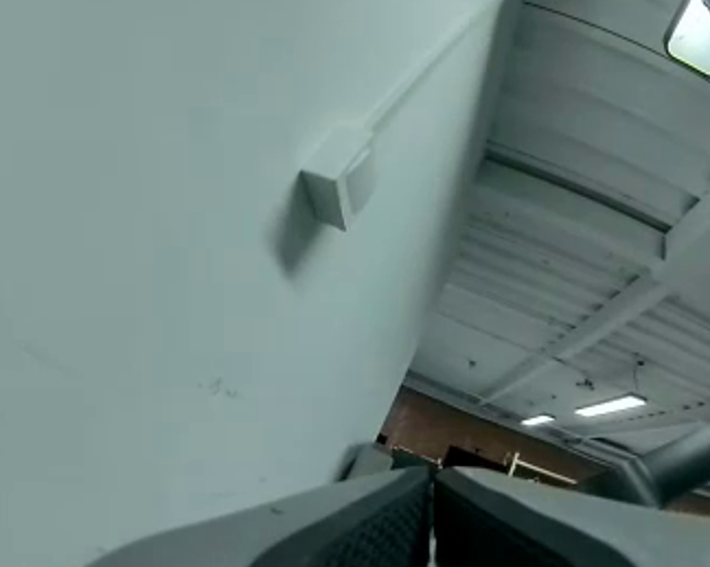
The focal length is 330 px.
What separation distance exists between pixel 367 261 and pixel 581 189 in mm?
1443

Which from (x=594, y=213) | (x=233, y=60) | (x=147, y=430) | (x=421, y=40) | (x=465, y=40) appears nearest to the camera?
(x=233, y=60)

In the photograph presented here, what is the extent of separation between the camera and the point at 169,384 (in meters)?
0.28

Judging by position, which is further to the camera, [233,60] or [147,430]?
[147,430]

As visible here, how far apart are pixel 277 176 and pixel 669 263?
1796 mm

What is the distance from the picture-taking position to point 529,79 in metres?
1.15

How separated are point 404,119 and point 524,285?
2.22 metres

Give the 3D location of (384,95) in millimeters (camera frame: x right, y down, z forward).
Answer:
(31, -255, 422)

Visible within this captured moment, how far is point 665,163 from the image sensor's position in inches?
40.12

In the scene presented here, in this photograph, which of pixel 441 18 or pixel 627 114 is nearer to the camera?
pixel 441 18

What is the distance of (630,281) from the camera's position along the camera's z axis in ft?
5.40

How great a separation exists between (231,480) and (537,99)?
1.63 m

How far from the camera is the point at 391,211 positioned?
631 mm

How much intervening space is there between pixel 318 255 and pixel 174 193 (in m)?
0.24

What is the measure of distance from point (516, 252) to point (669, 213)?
3.396 feet

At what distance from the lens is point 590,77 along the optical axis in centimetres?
98.2

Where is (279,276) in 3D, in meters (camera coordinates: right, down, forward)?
(-0.086, -0.008, 0.382)

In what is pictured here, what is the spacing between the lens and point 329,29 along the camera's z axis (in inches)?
10.95

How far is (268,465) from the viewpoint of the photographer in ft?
1.71

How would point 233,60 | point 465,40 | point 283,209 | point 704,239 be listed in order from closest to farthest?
point 233,60
point 283,209
point 465,40
point 704,239

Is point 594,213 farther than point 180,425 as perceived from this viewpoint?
Yes

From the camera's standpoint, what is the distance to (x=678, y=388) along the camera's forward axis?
2.19 metres

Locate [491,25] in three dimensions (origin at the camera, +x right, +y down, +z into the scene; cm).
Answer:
(32.1, -69.9, 71.2)
